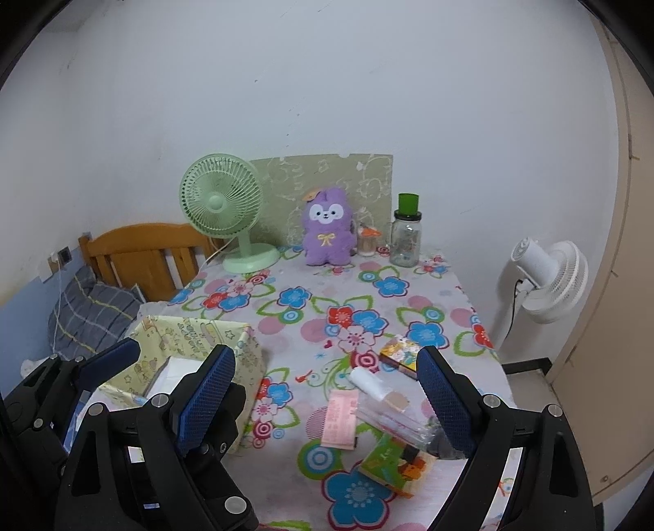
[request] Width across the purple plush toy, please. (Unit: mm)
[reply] 126mm
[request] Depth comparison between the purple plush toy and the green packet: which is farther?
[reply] the purple plush toy
